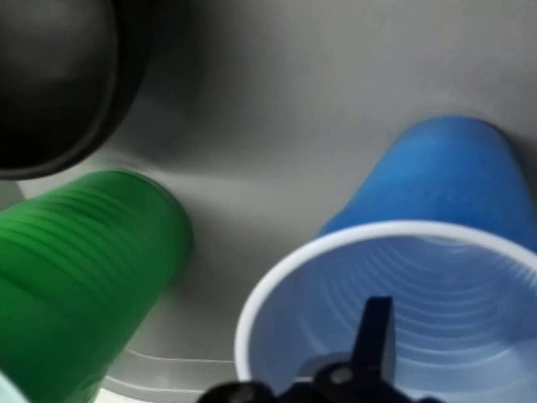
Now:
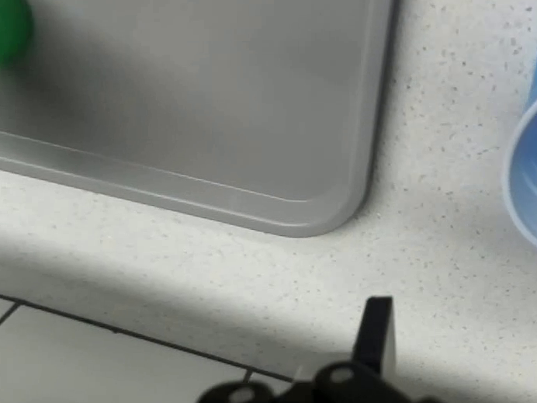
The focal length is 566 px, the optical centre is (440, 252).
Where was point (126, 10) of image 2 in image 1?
[298, 194]
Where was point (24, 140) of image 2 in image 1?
[191, 363]
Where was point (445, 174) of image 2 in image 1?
out of view
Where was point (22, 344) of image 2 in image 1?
out of view
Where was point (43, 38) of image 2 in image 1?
[204, 247]
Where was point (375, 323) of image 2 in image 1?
on the gripper
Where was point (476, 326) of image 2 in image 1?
out of view
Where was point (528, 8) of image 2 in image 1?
out of view
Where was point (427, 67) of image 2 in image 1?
out of view
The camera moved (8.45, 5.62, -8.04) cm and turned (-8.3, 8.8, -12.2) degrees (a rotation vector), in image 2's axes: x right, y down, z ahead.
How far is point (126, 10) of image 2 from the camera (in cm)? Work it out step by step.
Match in image 1: (298, 194)
Lens distortion: small
With the camera's turn undone = (298, 194) rotated by (8.3, -8.8, 12.2) degrees = (222, 63)
Parallax in x = 222 − 126 = 96 px
Pixels from centre = 222 − 440 = -218 px
Depth = (focal length × move right − pixels from centre × move ahead) ÷ parallax = (566 × 8.45 − (-218) × (-8.04)) ÷ 96 = (4782.7 − 1752.72) ÷ 96 = 3029.98 ÷ 96 = 31.6 cm
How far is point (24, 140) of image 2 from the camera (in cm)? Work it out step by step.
Match in image 1: (191, 363)
Lens distortion: small
With the camera's turn undone = (191, 363) rotated by (8.3, -8.8, 12.2) degrees = (72, 217)
Parallax in y = 217 − 140 = 77 px
Pixels from centre = 217 − 252 = -35 px
Depth = (focal length × move down − pixels from centre × move ahead) ÷ parallax = (566 × 5.62 − (-35) × (-8.04)) ÷ 77 = (3180.92 − 281.4) ÷ 77 = 2899.52 ÷ 77 = 37.7 cm
